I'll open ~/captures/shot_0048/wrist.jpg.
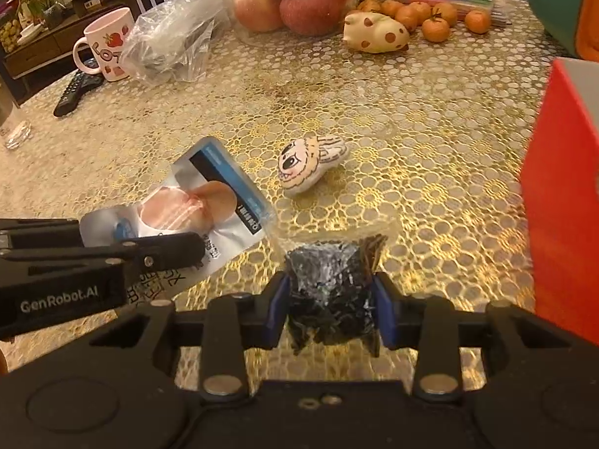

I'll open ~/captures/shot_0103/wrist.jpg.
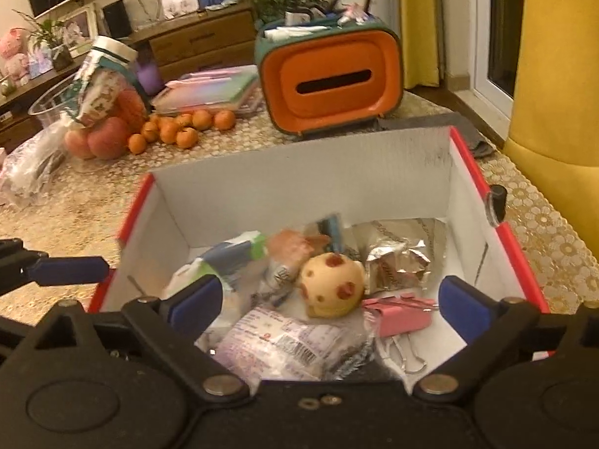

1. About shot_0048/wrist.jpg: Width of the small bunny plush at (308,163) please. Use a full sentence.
The real-world width of the small bunny plush at (308,163) is close to 2.2 inches.
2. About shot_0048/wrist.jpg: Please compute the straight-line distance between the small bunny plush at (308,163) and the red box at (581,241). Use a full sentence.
A straight line from the small bunny plush at (308,163) to the red box at (581,241) would be 7.5 inches long.
